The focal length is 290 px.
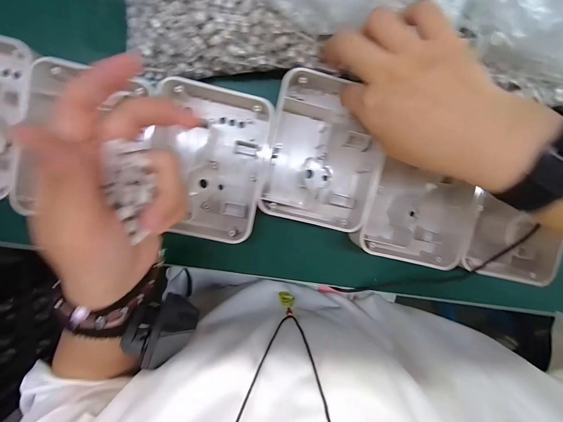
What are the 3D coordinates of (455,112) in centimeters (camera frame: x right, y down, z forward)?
(10.2, -5.8, 16.8)

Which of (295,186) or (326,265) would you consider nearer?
(295,186)

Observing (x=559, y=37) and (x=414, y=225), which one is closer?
(x=559, y=37)

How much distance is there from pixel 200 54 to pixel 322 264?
0.838 ft

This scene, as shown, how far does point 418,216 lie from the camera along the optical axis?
30.1 cm

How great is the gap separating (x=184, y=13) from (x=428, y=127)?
0.633 feet

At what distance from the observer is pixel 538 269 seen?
28.5cm

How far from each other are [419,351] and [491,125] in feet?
0.598

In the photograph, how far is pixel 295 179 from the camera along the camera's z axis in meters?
0.285

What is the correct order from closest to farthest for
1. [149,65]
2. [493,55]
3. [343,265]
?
1. [493,55]
2. [149,65]
3. [343,265]

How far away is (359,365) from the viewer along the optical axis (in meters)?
0.214

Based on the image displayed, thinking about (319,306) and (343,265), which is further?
(343,265)

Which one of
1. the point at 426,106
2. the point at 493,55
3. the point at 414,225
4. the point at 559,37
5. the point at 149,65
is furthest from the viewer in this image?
the point at 414,225

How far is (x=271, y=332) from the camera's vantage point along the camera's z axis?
0.801ft

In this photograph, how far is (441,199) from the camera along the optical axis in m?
0.303

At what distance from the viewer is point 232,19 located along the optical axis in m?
0.213

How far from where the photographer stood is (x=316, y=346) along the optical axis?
0.756ft

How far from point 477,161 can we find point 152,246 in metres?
0.204

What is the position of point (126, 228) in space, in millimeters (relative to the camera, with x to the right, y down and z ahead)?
(-84, 10, 154)

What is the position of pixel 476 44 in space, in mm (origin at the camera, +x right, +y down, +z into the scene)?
(157, -134, 230)

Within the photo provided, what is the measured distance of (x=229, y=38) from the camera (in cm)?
22.4

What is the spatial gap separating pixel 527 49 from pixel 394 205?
0.509ft

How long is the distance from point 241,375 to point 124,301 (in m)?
0.097
